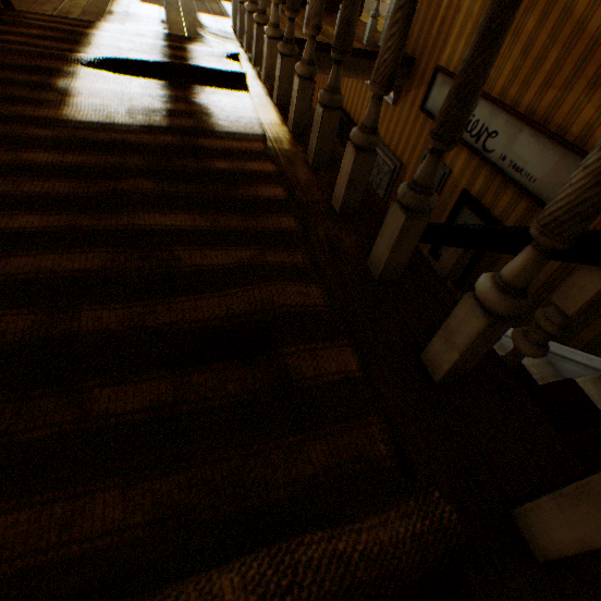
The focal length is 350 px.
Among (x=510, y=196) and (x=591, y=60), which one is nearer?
(x=591, y=60)

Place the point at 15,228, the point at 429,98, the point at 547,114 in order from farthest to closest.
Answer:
the point at 429,98 → the point at 547,114 → the point at 15,228

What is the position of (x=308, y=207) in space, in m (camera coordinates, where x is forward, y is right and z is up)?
(1.23, 0.03, 0.33)

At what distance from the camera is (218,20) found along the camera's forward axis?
307 cm

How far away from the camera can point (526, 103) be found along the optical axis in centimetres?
247

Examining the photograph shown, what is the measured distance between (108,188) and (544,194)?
271 centimetres

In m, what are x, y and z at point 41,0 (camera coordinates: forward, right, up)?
(2.44, -1.84, 2.14)

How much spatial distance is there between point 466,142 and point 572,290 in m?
2.80

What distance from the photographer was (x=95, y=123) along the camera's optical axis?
131 cm

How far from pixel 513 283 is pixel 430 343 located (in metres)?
0.26

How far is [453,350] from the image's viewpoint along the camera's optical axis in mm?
745

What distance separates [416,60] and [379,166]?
1190mm

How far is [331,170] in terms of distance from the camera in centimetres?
145

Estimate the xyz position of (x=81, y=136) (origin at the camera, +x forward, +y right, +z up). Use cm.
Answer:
(123, -77, 58)

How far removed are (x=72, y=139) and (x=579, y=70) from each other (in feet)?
9.46

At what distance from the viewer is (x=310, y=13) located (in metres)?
1.33

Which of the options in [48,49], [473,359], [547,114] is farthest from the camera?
[547,114]

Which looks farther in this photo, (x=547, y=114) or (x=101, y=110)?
(x=547, y=114)

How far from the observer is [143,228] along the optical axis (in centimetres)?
95

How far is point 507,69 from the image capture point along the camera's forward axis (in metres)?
2.57

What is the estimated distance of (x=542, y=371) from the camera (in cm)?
246

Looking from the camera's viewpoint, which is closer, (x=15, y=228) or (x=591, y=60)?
(x=15, y=228)

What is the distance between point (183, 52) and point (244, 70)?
0.37 meters
